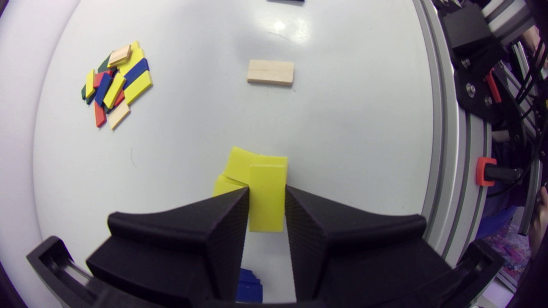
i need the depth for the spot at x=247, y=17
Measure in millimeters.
176
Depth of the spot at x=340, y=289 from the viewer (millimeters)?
35
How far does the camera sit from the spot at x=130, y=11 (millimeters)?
207
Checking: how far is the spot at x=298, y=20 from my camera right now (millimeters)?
169
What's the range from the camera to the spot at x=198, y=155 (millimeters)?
170
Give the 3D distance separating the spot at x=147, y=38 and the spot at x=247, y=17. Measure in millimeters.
136
